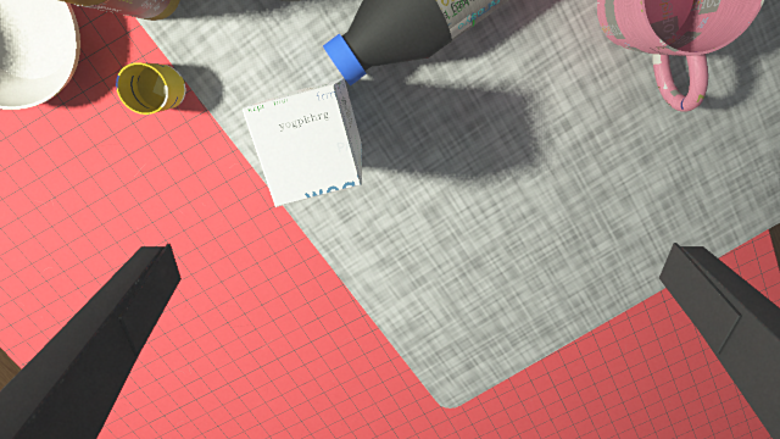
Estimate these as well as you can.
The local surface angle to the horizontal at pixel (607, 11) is 83°.
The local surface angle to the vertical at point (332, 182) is 90°.
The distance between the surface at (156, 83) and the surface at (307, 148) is 16.4 cm.
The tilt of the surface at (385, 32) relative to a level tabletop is 27°.
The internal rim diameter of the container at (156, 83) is 3.0 cm.
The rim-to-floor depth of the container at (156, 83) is 2.6 cm.
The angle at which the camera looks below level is 71°.
